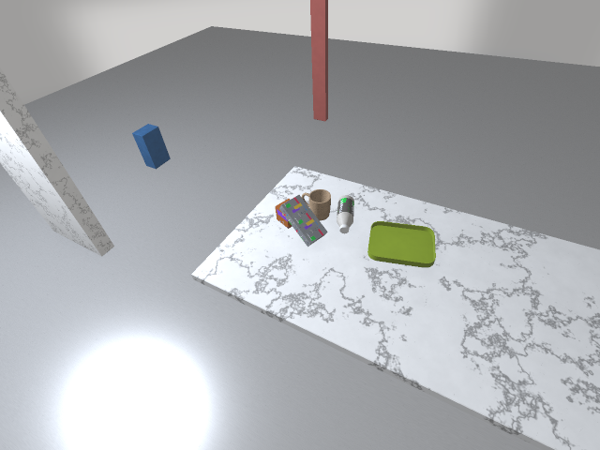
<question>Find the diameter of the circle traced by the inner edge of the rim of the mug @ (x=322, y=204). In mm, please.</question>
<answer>approximately 67 mm</answer>
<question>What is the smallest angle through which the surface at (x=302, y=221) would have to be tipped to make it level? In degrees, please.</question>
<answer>approximately 30°</answer>
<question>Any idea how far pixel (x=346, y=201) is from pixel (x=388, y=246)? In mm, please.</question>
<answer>approximately 213 mm</answer>
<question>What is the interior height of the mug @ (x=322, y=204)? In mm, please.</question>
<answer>approximately 82 mm</answer>
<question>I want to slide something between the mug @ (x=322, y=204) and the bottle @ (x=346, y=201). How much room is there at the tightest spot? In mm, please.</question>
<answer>approximately 25 mm</answer>
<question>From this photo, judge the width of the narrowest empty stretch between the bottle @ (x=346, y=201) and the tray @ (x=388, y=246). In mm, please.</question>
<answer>approximately 60 mm</answer>
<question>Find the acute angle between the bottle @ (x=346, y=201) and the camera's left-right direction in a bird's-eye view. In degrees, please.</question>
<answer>approximately 82°</answer>
